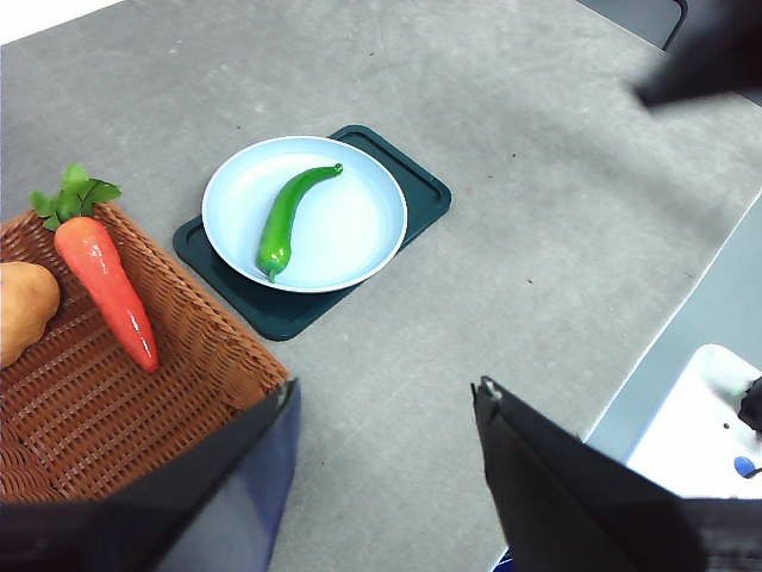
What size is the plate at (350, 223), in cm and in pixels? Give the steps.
Actual size ~ 20.4 cm
Opposite edges: (203, 214), (406, 214)
Size in the image = 406 - 203 = 203 px
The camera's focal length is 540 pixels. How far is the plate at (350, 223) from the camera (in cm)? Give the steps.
Depth = focal length * actual size / size in the image = 540 * 20.4 / 203 = 54.3 cm
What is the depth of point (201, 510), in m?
0.077
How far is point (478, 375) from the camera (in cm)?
49.5
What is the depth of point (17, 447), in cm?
39.4
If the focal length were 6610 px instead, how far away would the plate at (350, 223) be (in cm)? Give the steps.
Depth = focal length * actual size / size in the image = 6610 * 20.4 / 203 = 664.3 cm
